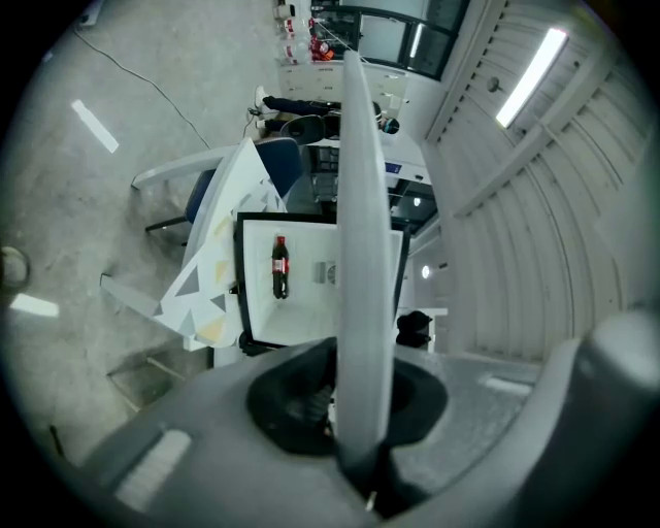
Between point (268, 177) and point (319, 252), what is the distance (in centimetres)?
39.5

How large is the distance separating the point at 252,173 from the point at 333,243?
0.408m

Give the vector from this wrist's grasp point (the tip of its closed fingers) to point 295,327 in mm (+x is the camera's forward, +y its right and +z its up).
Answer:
(450, -157, -195)

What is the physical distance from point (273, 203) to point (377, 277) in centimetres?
75.0

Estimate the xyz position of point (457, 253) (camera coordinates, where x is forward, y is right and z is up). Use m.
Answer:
(1.967, 1.830, 0.141)

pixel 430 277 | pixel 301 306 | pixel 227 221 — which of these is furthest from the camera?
pixel 430 277

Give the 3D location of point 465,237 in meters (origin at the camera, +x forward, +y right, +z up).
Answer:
(1.944, 1.995, 0.380)

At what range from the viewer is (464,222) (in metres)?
1.982

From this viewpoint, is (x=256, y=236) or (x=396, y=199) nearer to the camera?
(x=256, y=236)

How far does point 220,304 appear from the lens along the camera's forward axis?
15.05 inches

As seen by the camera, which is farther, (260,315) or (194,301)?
(260,315)

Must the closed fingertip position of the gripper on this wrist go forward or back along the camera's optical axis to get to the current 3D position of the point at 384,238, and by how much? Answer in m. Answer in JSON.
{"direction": "back", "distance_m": 0.038}

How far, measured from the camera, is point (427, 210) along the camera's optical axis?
5044 millimetres

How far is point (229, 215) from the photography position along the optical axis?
1.297 feet

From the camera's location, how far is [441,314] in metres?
1.173

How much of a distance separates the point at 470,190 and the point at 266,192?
8.887ft

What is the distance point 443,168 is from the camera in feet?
7.510

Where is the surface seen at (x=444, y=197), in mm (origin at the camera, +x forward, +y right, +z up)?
(2251, 1913, 1132)

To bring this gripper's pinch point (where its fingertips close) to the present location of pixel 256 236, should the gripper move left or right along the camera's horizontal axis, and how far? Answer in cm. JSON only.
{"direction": "left", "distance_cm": 25.6}

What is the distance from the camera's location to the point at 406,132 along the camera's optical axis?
2.598 meters

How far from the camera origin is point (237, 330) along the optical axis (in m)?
0.461

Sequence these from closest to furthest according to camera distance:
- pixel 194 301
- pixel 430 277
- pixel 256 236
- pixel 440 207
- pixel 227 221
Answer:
pixel 194 301 → pixel 227 221 → pixel 256 236 → pixel 440 207 → pixel 430 277

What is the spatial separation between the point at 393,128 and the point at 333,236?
1.928 meters

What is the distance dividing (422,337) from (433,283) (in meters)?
4.283

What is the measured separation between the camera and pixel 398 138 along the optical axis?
9.104 ft

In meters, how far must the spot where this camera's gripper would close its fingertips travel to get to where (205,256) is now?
0.399

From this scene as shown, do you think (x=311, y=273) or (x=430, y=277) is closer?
(x=311, y=273)
